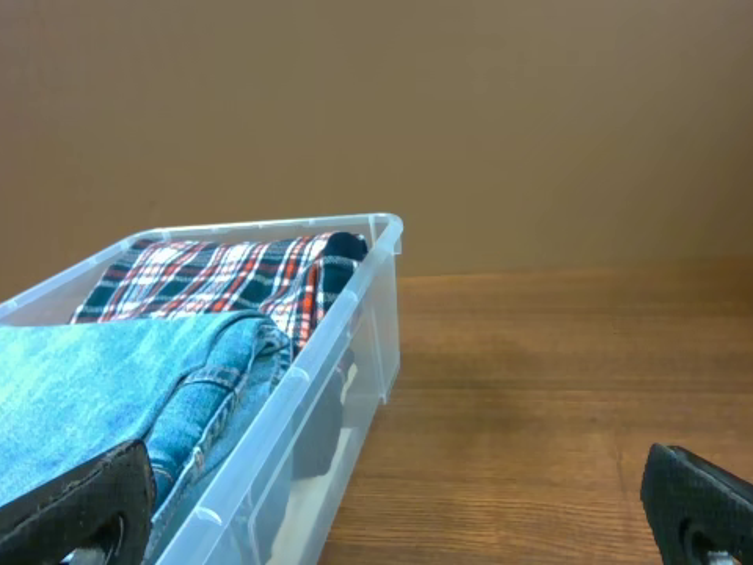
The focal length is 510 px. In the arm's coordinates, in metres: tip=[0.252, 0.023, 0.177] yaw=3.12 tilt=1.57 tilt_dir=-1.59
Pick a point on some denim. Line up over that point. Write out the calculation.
Denim: at (33, 394)
Spot straight below the gripper: below the image
Gap right in the image ≈ -0.206 m
Gap up in the image ≈ 0.140 m
Image right, in the arm's axes = (cos(yaw), sin(yaw)) = (cos(3.12), sin(3.12)) = (-1.000, 0.022)
Image up, in the arm's axes = (-sin(yaw), cos(yaw)) = (-0.022, -1.000)
Move = gap right · image right + gap up · image up = -0.206 · (-1.000, 0.022) + 0.140 · (-0.022, -1.000) = (0.203, -0.145) m
Target = tip + move = (0.252, 0.023) + (0.203, -0.145) = (0.455, -0.122) m
Distance to move = √(0.203² + (-0.145)²) = 0.249 m
Lined up before the move (within 0.02 m)? 0.249 ≥ 0.02, so no
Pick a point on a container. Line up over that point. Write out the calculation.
Container: at (261, 517)
Spot straight below the gripper: below the image
Gap right in the image ≈ -0.073 m
Gap up in the image ≈ 0.073 m
Image right, in the arm's axes = (cos(yaw), sin(yaw)) = (cos(3.12), sin(3.12)) = (-1.000, 0.022)
Image up, in the arm's axes = (-sin(yaw), cos(yaw)) = (-0.022, -1.000)
Move = gap right · image right + gap up · image up = -0.073 · (-1.000, 0.022) + 0.073 · (-0.022, -1.000) = (0.071, -0.075) m
Target = tip + move = (0.252, 0.023) + (0.071, -0.075) = (0.323, -0.052) m
Distance to move = √(0.071² + (-0.075)²) = 0.103 m
Lined up before the move (within 0.02 m)? 0.103 ≥ 0.02, so no
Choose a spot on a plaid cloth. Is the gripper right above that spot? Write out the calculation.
Plaid cloth: at (173, 280)
Spot straight below the gripper: below the image
Gap right in the image ≈ -0.200 m
Gap up in the image ≈ 0.292 m
Image right, in the arm's axes = (cos(yaw), sin(yaw)) = (cos(3.12), sin(3.12)) = (-1.000, 0.022)
Image up, in the arm's axes = (-sin(yaw), cos(yaw)) = (-0.022, -1.000)
Move = gap right · image right + gap up · image up = -0.200 · (-1.000, 0.022) + 0.292 · (-0.022, -1.000) = (0.194, -0.296) m
Target = tip + move = (0.252, 0.023) + (0.194, -0.296) = (0.446, -0.273) m
Distance to move = √(0.194² + (-0.296)²) = 0.354 m
Lined up (within 0.02 m)? 0.354 ≥ 0.02, so no
